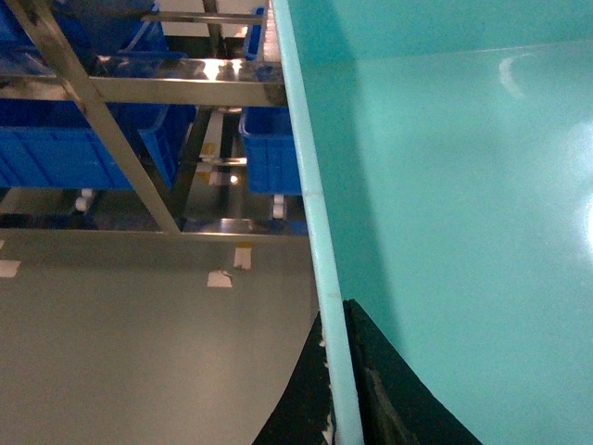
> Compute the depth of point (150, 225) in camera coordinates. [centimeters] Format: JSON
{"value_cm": 80.1}
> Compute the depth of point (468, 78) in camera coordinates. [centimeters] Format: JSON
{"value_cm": 20.0}
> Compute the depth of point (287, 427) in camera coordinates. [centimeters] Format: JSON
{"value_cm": 6.0}
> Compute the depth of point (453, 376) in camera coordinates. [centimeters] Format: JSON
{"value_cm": 15.6}
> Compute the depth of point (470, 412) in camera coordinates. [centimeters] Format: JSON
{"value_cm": 15.2}
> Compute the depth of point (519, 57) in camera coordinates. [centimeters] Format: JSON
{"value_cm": 20.4}
